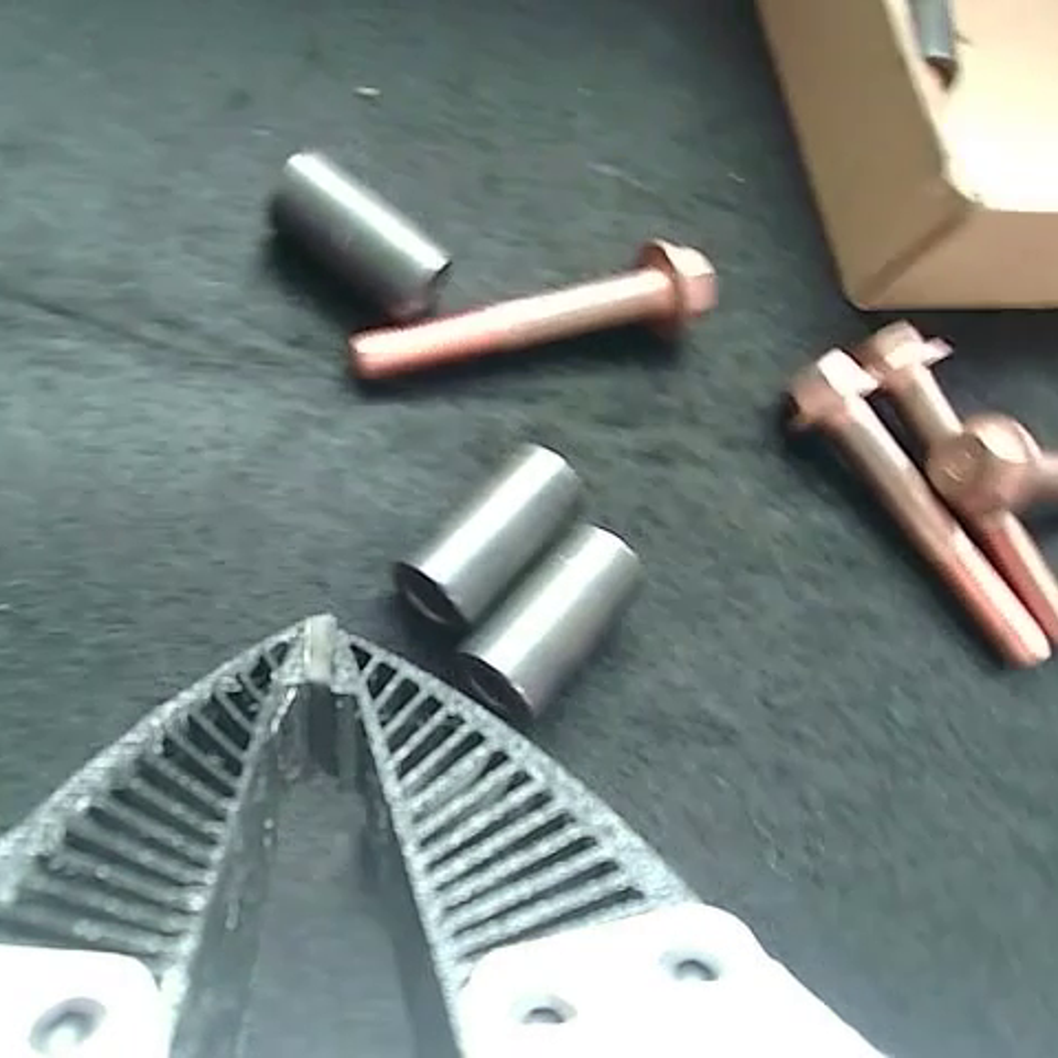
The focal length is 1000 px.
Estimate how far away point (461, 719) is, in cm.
11.1
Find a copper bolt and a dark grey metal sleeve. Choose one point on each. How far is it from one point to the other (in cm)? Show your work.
Copper bolt: pixel (829, 391), depth ≈ 19.9 cm
Dark grey metal sleeve: pixel (452, 583), depth ≈ 16.4 cm
Gap in the image plane ≈ 8.4 cm
Depth gap = 19.9 − 16.4 = 3.5 cm
Total distance = √(gap in the image plane² + depth gap²) = √(8.4² + 3.5²) = 9.1 cm
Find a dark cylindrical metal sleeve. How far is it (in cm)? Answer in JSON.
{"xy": [547, 629], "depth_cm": 16.6}
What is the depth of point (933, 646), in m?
0.198
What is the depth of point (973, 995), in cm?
17.4
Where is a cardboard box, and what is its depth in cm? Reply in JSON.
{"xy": [1017, 164], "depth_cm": 24.7}
